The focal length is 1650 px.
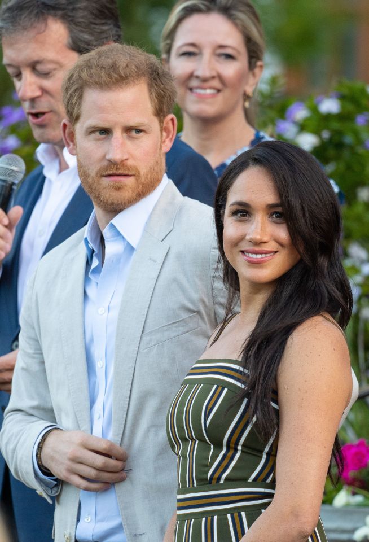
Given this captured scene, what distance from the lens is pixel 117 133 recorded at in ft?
16.4

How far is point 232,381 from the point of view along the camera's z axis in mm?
4137

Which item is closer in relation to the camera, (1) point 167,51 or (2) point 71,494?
(2) point 71,494

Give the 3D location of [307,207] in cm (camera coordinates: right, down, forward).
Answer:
(31, -16, 423)

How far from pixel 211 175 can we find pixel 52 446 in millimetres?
1626

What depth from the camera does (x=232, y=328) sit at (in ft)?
15.0

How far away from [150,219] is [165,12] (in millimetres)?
22592

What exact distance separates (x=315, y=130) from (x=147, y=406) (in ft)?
22.6

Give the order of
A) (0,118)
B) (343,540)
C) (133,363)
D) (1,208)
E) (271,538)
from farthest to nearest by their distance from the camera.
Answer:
(0,118) → (343,540) → (1,208) → (133,363) → (271,538)

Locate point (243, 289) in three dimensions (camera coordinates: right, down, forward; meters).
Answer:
(0.16, 0.05, 4.56)

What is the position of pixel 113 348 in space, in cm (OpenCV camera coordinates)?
(-21, 23, 497)

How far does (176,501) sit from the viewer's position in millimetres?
4523

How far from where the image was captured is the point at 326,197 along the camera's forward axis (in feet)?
14.1

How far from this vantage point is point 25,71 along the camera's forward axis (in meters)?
6.73

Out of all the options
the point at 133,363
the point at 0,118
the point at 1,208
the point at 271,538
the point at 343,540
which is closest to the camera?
the point at 271,538

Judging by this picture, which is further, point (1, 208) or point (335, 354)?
point (1, 208)

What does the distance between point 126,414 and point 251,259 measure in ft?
2.37

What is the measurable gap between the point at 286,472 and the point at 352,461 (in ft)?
13.4

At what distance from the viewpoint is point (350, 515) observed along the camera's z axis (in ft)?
25.7

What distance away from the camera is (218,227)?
485cm

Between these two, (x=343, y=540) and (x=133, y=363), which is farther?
(x=343, y=540)

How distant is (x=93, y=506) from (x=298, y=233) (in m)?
1.16

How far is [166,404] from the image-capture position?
4.77m
